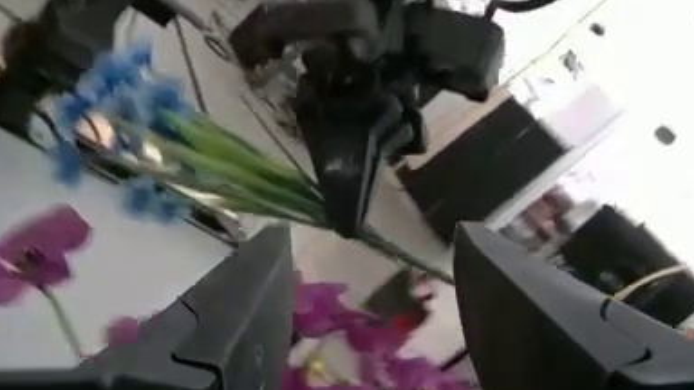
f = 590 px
camera distance the point at (384, 297) minus the point at (617, 280) (cm): 66.9
camera distance the point at (344, 138) minus the point at (248, 264) (cm): 23.7
camera distance the point at (497, 217) minus the point at (82, 33) (cm): 511.1
the point at (497, 217)–the point at (384, 297) distance (cm): 239.3
the point at (248, 264) ↔ the point at (541, 286) distance (cm): 4.1
distance the point at (617, 280) to the point at (82, 33) (cm): 296.2
depth at the point at (541, 286) (cm): 8.0
